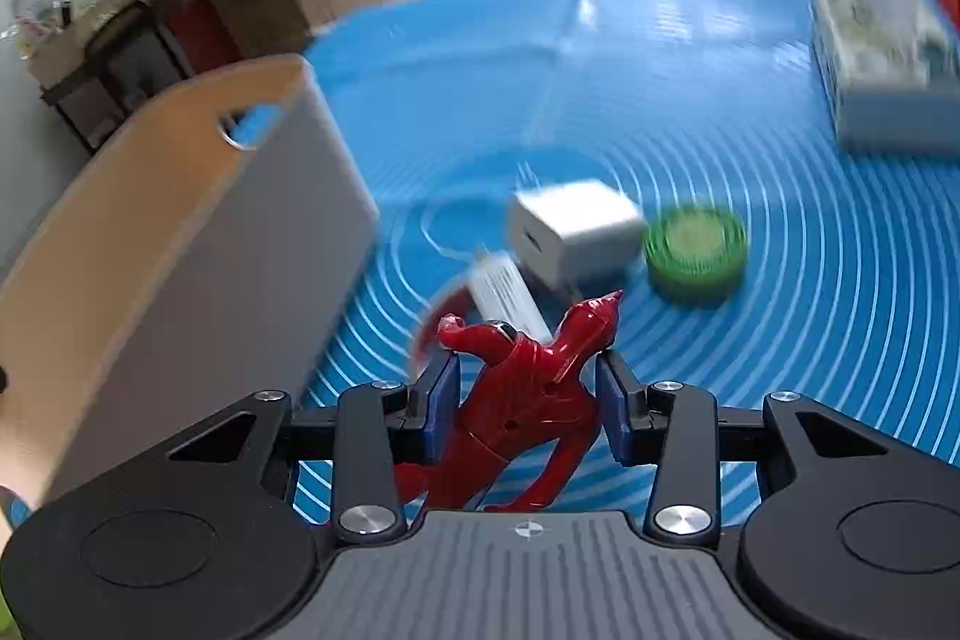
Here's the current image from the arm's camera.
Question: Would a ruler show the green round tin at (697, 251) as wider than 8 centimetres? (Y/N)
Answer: N

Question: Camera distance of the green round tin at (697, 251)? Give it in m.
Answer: 0.231 metres

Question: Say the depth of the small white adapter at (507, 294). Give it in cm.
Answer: 21.9 centimetres

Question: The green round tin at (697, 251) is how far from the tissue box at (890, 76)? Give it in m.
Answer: 0.150 metres

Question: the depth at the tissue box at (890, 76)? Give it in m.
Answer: 0.228 metres

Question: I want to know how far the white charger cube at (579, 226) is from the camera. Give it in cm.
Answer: 22.3 centimetres

